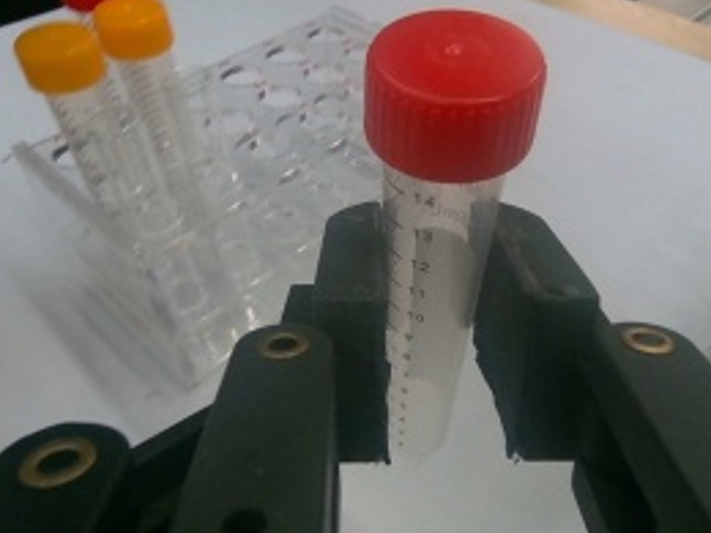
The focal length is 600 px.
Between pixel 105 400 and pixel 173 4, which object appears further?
pixel 173 4

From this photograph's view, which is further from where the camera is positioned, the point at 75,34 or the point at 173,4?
the point at 173,4

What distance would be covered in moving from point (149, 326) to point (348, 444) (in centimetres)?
15.8

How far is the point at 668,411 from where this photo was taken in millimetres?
59

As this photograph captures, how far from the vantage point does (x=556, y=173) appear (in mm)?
308

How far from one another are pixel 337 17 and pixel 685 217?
0.19 m

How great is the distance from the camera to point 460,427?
0.697ft

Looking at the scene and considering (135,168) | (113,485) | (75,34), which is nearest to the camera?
(113,485)

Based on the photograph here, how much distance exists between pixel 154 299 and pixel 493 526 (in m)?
0.13

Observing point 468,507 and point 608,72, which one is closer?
point 468,507

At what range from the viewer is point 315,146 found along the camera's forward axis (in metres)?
0.22

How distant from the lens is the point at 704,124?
33.4cm

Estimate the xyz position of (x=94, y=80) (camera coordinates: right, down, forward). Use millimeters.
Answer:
(-71, -51, 166)

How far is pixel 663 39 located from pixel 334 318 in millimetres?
474

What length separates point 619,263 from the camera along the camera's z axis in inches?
10.35

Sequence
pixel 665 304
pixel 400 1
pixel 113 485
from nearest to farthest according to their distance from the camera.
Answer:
1. pixel 113 485
2. pixel 665 304
3. pixel 400 1

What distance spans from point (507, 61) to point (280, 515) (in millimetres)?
49

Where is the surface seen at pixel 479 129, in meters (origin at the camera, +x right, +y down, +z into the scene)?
(0.013, -0.014, 0.060)

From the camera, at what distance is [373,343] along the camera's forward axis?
7.6 cm

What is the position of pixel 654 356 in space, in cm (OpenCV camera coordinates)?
(3.6, 1.1, 6.9)

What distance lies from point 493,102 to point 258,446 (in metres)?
0.04

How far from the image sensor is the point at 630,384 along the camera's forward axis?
0.209 ft

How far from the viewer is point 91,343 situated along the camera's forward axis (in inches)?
9.66
